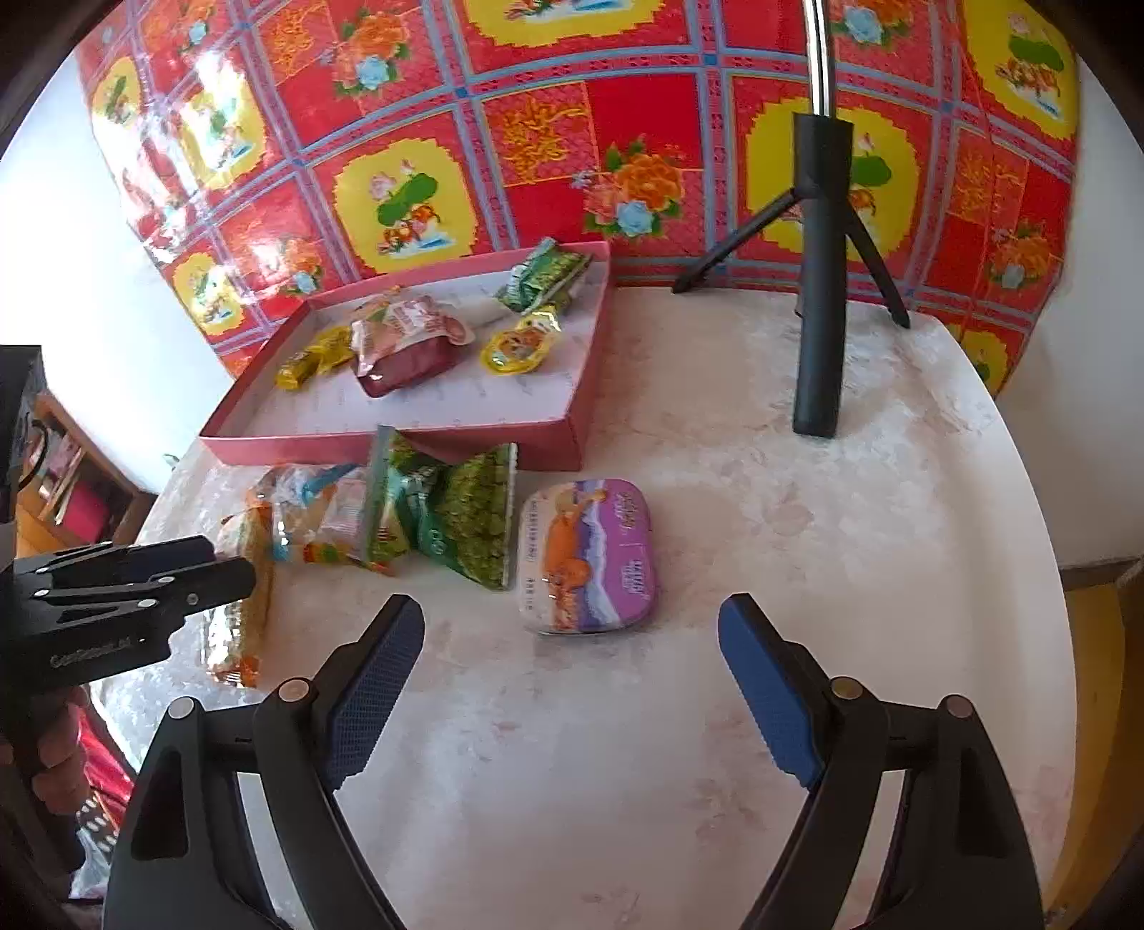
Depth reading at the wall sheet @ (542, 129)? ~20.4 cm
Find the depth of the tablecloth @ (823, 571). ~14.4 cm
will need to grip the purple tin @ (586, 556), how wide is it ~4.7 cm
